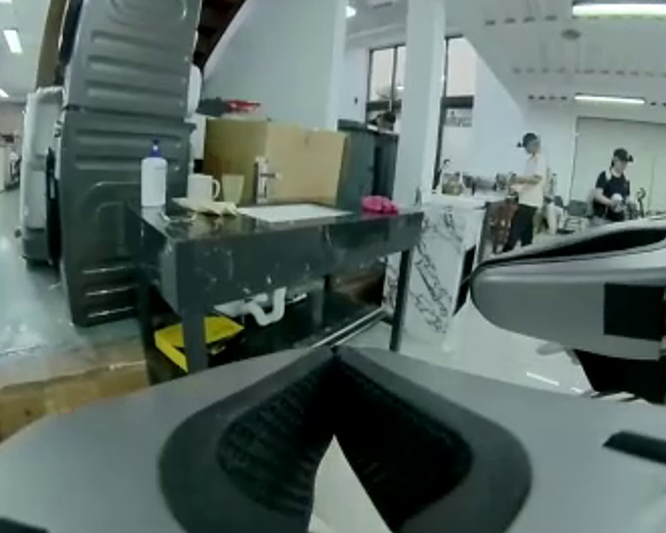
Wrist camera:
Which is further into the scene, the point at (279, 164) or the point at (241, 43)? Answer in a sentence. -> For the point at (279, 164) versus the point at (241, 43), the deeper object is the point at (241, 43).
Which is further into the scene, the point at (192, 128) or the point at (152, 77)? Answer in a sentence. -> For the point at (192, 128) versus the point at (152, 77), the deeper object is the point at (192, 128).
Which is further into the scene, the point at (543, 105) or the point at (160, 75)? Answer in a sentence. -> For the point at (543, 105) versus the point at (160, 75), the deeper object is the point at (543, 105).
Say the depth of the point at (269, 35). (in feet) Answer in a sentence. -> The estimated depth of the point at (269, 35) from the camera is 6 ft.
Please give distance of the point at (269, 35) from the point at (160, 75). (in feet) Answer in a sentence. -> Going straight from the point at (269, 35) to the point at (160, 75) covers 4 ft.
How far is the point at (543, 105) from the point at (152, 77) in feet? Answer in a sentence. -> The distance from the point at (543, 105) to the point at (152, 77) is 22 ft.
